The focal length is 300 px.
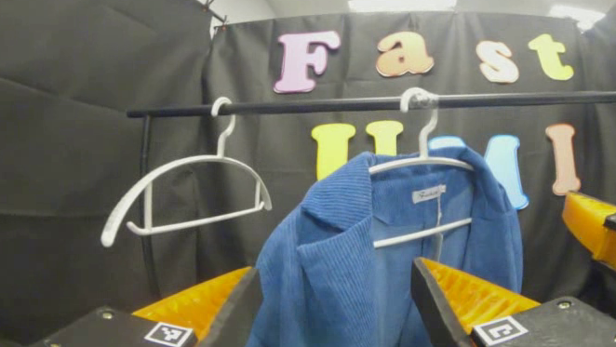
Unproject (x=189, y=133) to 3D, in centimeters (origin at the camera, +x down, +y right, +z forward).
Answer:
(-17.6, -51.2, 120.0)

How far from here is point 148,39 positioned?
0.984m

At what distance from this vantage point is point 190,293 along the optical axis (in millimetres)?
119

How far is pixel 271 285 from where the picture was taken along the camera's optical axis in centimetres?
25.9

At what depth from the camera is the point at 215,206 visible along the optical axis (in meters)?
1.161

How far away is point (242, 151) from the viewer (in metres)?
1.182

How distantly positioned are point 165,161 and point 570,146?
4.967 feet

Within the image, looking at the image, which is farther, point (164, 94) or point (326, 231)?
point (164, 94)

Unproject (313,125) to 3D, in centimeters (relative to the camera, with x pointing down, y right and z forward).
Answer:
(-21.1, 1.9, 113.2)

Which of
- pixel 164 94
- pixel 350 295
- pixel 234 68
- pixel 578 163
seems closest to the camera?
pixel 350 295

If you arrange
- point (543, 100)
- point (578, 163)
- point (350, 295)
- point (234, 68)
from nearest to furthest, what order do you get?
point (350, 295) → point (543, 100) → point (578, 163) → point (234, 68)

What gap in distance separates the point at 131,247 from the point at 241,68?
1000 millimetres

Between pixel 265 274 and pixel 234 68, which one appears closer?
pixel 265 274

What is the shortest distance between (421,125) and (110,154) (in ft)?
3.677

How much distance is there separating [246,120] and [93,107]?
0.624m

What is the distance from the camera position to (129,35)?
0.894 meters

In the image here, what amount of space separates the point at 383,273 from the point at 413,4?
10.027ft

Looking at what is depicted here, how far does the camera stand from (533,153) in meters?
0.781

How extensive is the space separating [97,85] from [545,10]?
3.541 meters

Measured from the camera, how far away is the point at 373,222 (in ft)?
1.056

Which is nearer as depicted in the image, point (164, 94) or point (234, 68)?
point (164, 94)

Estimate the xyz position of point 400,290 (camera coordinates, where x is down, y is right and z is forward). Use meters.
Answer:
(0.178, 0.114, 0.347)

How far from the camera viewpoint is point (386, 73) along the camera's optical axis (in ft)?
3.607
